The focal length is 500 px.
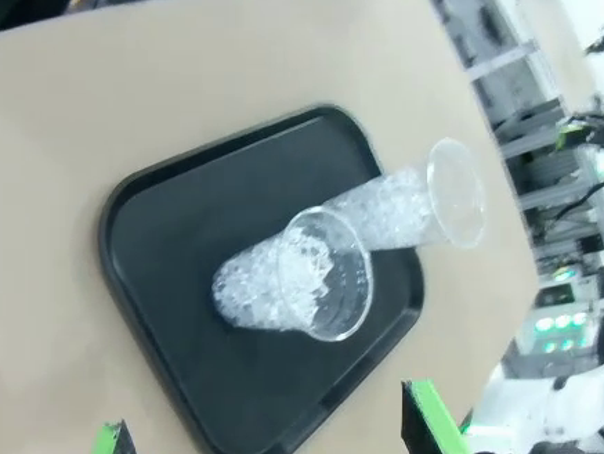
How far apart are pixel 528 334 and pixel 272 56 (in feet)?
9.049

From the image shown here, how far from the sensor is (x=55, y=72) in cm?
34.1

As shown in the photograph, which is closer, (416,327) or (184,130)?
(184,130)

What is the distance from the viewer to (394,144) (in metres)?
0.620

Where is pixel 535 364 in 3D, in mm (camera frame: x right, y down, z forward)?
(1550, 862, 2952)

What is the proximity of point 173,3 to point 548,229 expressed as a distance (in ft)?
8.254

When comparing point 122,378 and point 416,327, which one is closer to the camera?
point 122,378

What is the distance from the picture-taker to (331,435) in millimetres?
456

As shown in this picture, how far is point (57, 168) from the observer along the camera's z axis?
329mm

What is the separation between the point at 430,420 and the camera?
0.114 m

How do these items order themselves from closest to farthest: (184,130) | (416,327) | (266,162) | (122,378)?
(122,378)
(184,130)
(266,162)
(416,327)

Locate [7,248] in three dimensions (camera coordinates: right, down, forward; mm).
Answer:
(-197, 11, 295)

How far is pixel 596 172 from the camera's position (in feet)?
6.648

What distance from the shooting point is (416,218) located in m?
0.402

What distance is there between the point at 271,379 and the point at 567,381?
607mm

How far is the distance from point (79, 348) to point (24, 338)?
4.1 centimetres

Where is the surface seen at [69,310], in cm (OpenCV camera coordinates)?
(-16.1, 5.6, 31.6)

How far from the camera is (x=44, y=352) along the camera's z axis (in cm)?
29.8

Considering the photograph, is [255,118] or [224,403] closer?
[224,403]

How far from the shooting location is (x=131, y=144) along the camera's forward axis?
376mm

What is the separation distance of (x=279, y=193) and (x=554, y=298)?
8.235 ft

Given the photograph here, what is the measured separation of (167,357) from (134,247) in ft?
0.289

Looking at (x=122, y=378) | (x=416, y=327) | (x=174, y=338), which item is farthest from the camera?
(x=416, y=327)
